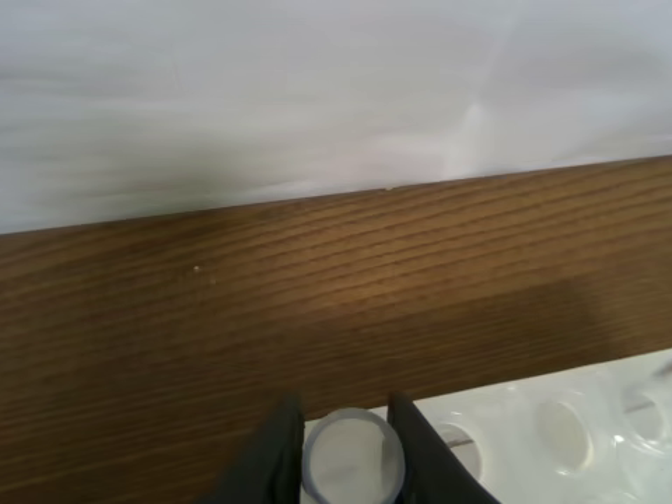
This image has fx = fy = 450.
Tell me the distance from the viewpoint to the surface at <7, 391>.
The surface at <7, 391> appears at a camera distance of 20 centimeters.

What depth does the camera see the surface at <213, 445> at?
The surface at <213, 445> lies at roughly 19 centimeters from the camera.

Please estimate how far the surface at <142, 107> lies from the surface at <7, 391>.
From the surface at <142, 107> to the surface at <7, 391> it is 14 centimeters.

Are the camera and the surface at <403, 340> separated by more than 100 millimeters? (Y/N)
Y

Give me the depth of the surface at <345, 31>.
The surface at <345, 31> has a depth from the camera of 19 centimeters.

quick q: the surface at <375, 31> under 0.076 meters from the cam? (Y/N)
N

